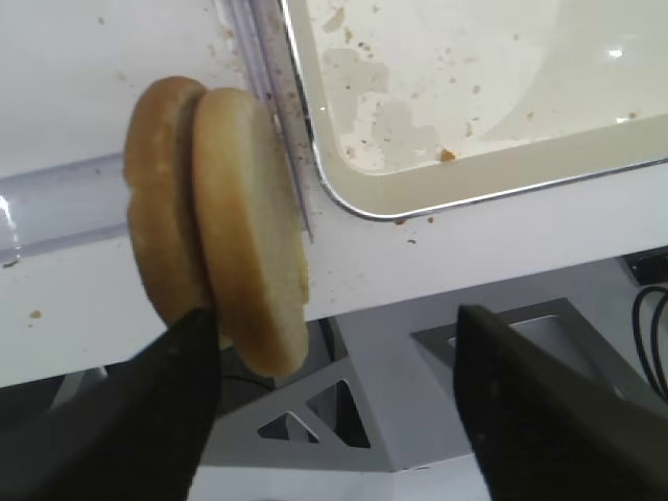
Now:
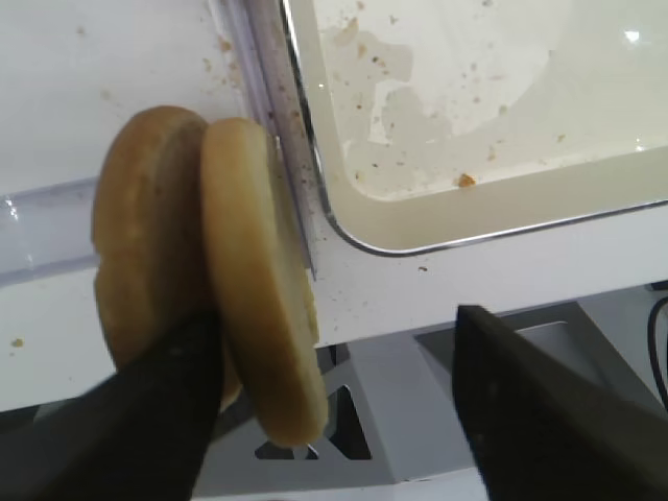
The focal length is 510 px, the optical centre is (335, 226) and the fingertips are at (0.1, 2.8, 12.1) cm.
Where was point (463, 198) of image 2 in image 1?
[445, 171]
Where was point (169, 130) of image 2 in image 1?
[185, 95]
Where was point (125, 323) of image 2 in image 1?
[156, 245]
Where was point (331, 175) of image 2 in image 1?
[324, 151]
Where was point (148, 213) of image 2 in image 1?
[172, 155]
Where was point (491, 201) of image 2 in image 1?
[470, 173]
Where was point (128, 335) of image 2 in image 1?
[159, 256]
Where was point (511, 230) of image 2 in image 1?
[491, 195]
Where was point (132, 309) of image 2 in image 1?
[161, 231]
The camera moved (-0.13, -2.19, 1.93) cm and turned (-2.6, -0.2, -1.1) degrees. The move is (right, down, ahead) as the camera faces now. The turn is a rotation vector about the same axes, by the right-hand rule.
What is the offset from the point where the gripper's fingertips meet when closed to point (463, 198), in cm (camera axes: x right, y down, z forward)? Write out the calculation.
Match in image 1: (445, 171)
Lens distortion: small
Corrected for the turn = (445, 171) rotated by (2.6, 0.2, 1.1) degrees = (449, 150)
Disparity in y = 150 − 198 = -48 px
Pixels from centre = 150 − 226 = -76 px
Depth = (focal length × move down − pixels from centre × move ahead) / disparity = (510 × (-2.19) − (-76) × 1.93) / (-48) = (-1116.9 − (-146.68)) / (-48) = -970.22 / (-48) = 20.2 cm
Right of the camera = (x − centre x) × depth / focal length = (463 − 335) × 20.2 / 510 = 5.1 cm
Down from the camera = (y − centre y) × depth / focal length = (198 − 226) × 20.2 / 510 = -1.1 cm
Offset = (right, down, depth) − fingertips = (5.1, -1.1, 20.2) − (0.1, 2.8, 12.1) = (5.0, -3.9, 8.1) cm
Between the fingers? no
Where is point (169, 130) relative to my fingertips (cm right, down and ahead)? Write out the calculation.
Match in image 1: (185, 95)
Lens distortion: small
Corrected for the turn = (185, 95) rotated by (2.6, 0.2, 1.1) degrees = (188, 67)
Disparity in y = 67 − 130 = -63 px
Pixels from centre = 67 − 226 = -159 px
Depth = (focal length × move down − pixels from centre × move ahead) / disparity = (510 × (-2.19) − (-159) × 1.93) / (-63) = (-1116.9 − (-306.87)) / (-63) = -810.03 / (-63) = 12.9 cm
Right of the camera = (x − centre x) × depth / focal length = (169 − 335) × 12.9 / 510 = -4.2 cm
Down from the camera = (y − centre y) × depth / focal length = (130 − 226) × 12.9 / 510 = -2.4 cm
Offset = (right, down, depth) − fingertips = (-4.2, -2.4, 12.9) − (0.1, 2.8, 12.1) = (-4.3, -5.2, 0.8) cm
Between the fingers? no
